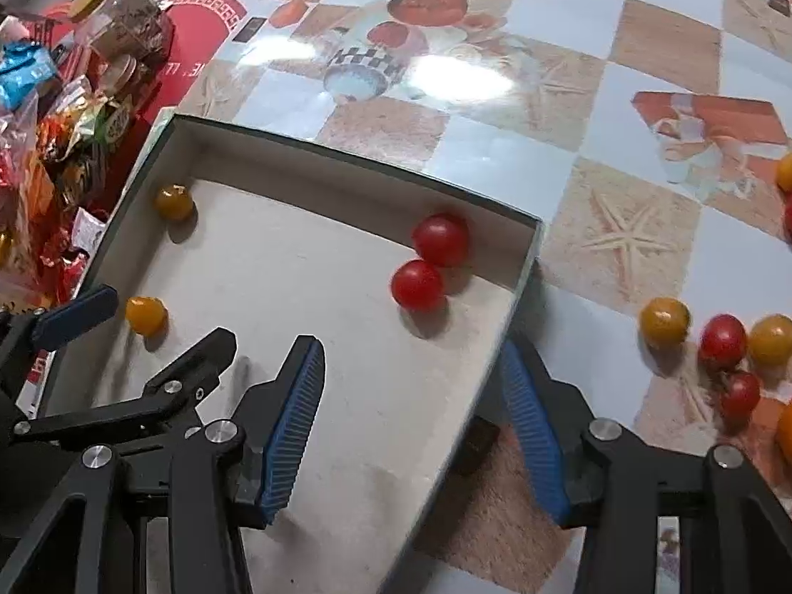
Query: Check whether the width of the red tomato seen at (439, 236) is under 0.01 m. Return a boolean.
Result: False
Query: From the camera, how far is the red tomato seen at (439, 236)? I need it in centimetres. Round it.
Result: 17 cm from the camera.
